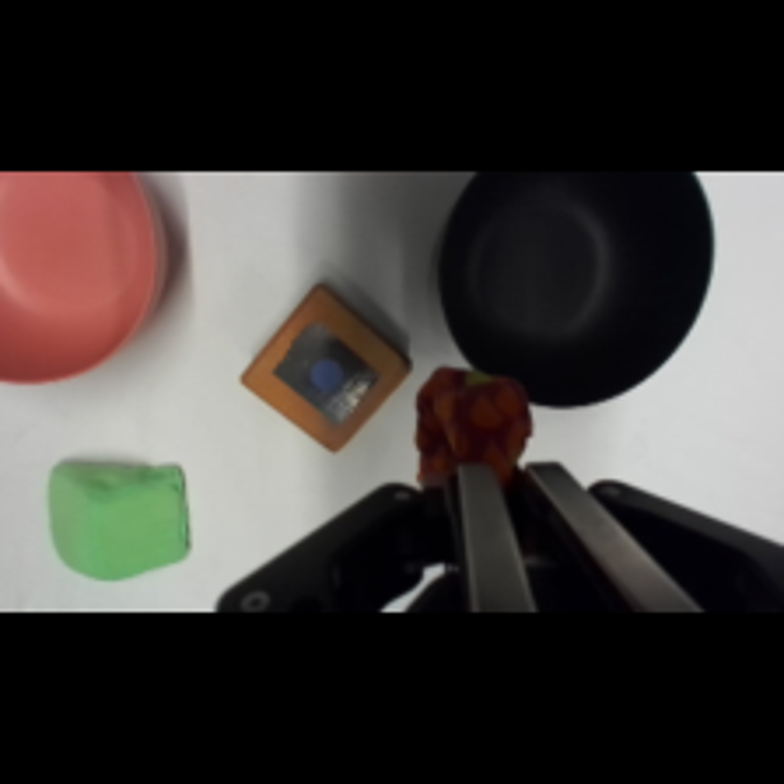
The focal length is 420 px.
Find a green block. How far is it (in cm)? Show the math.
Location: (120, 516)
Endpoints: (117, 463), (117, 579)
Size in pixels = 579 - 463 = 116 px
True size ≈ 9.0 cm
Depth = focal length * true size / size in pixels = 420 * 9.0 / 116 = 32.6 cm
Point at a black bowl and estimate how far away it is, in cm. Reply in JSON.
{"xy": [579, 281], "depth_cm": 32.5}
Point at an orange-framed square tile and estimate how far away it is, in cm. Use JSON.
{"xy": [327, 369], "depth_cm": 29.6}
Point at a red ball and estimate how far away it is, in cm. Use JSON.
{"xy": [470, 421], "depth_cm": 12.8}
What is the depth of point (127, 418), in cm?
33.3
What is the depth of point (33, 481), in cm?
34.2
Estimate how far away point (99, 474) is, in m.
0.318
